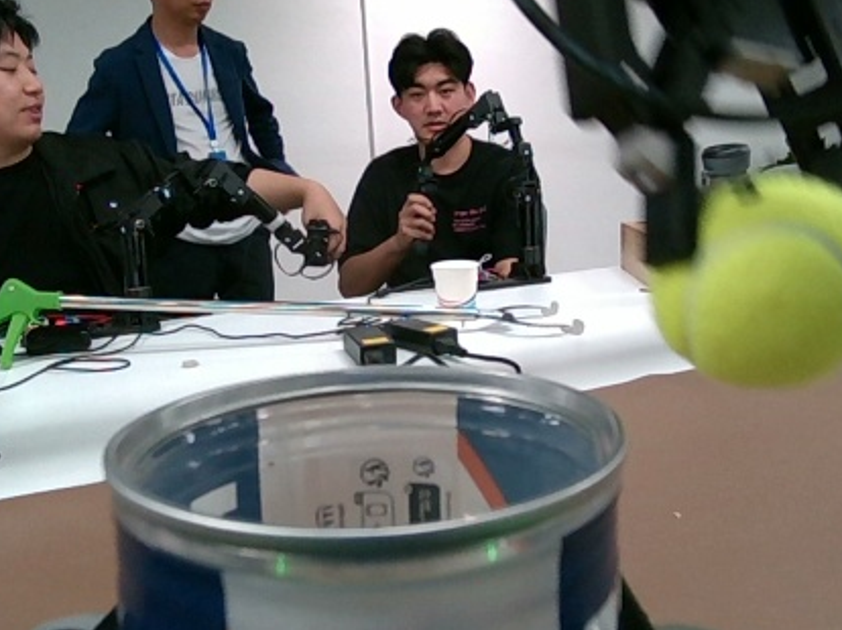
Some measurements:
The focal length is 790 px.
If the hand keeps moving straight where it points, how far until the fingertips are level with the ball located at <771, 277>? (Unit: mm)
92 mm from the fingertips.
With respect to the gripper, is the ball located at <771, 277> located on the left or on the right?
Right, no doubt.
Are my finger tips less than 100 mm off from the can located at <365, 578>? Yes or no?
Yes.
